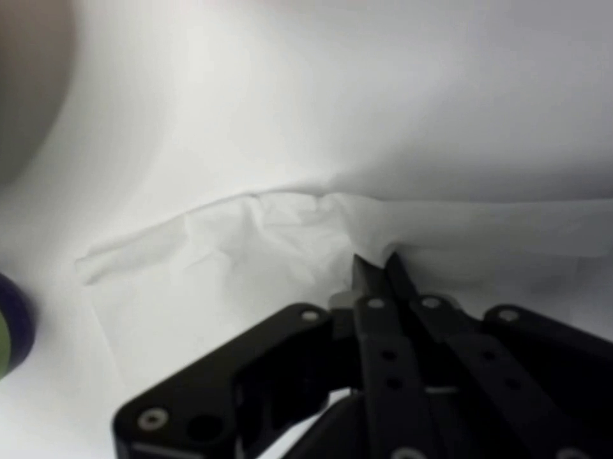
From this vantage point, how far off is point (x=541, y=133) in centimetres? A rough figure will do. Answer: 16 cm
Check: point (x=325, y=240) nearer than 30 cm to camera? Answer: yes
Of point (x=561, y=159) and point (x=196, y=351), which is a longer way from the camera? Answer: point (x=196, y=351)
For the log: distance between point (x=371, y=129) and point (x=409, y=203) in centimetres? A rough figure will do. Answer: 3 cm
I'd like the distance from the camera to point (x=371, y=129). I need it in centimetres. A rough figure will do. Answer: 16 cm
